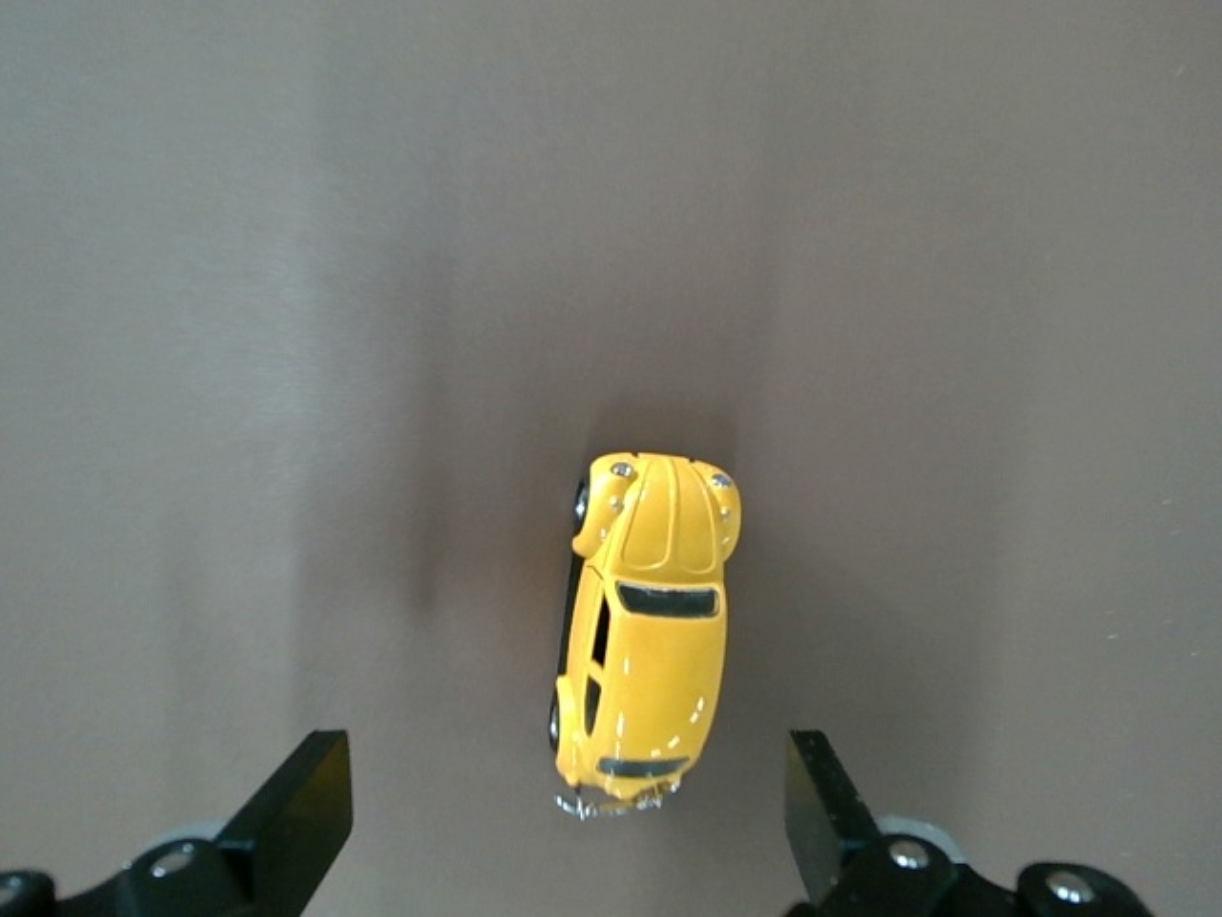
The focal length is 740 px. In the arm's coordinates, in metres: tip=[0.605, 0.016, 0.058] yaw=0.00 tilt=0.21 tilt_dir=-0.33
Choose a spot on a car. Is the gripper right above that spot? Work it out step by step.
Car: pixel (642, 631)
Where the gripper would land: (540, 636)
Offset right in the picture ≈ 0.025 m
Offset up in the picture ≈ 0.012 m
Picture right, in the arm's axes = (cos(yaw), sin(yaw)) = (cos(0.00), sin(0.00)) = (1.000, 0.000)
Picture up, in the arm's axes = (-sin(yaw), cos(yaw)) = (0.000, 1.000)
Move = offset right × picture right + offset up × picture up = 0.025 × (1.000, 0.000) + 0.012 × (0.000, 1.000) = (0.025, 0.012) m
Goal = tip + move = (0.605, 0.016) + (0.025, 0.012) = (0.630, 0.028) m
Length of the move = √(0.025² + 0.012²) = 0.028 m
Lined up (within 0.02 m)? 0.028 ≥ 0.02, so no
